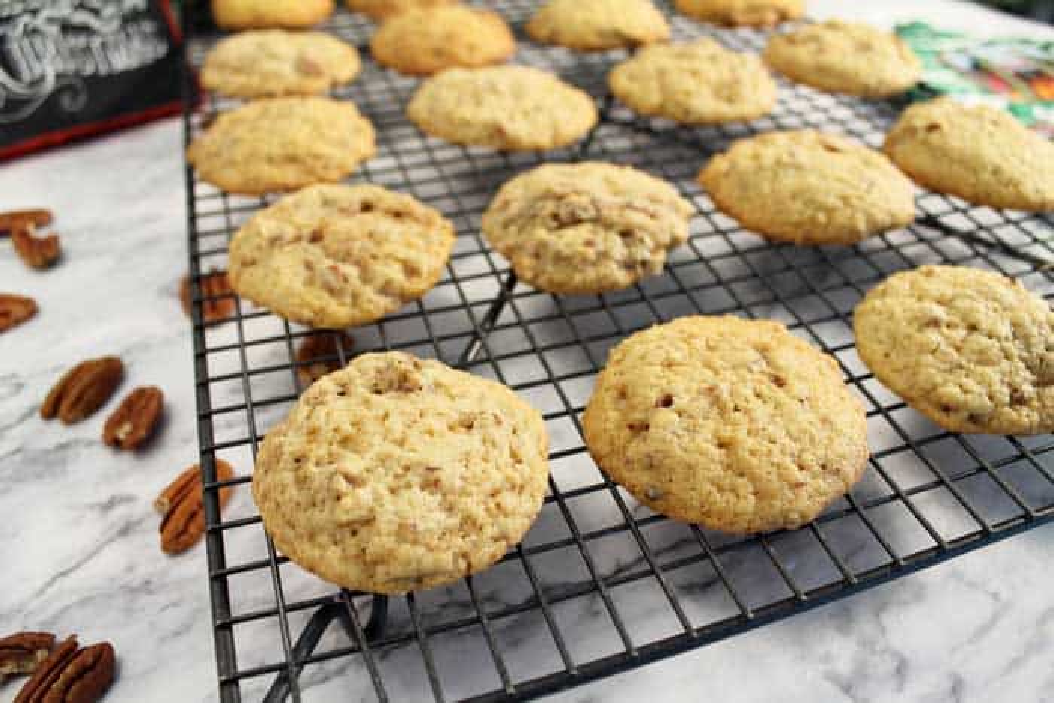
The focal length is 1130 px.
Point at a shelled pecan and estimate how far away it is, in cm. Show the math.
Position in the image: (187, 508)
Edges: (161, 550), (217, 459)
Span in pixels = √((217 − 161)² + (550 − 459)²) = 107 px
Physical span ≈ 2.7 cm
Depth = focal length × physical span / span in pixels = 1130 × 2.7 / 107 = 28.5 cm
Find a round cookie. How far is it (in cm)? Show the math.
Position in the image: (401, 476)
Edges: (253, 494), (545, 455)
Span in pixels = √((545 − 253)² + (494 − 455)²) = 295 px
Physical span ≈ 6.6 cm
Depth = focal length × physical span / span in pixels = 1130 × 6.6 / 295 = 25.3 cm
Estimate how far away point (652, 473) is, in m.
0.264
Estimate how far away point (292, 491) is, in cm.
25.0
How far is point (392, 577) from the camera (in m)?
0.240
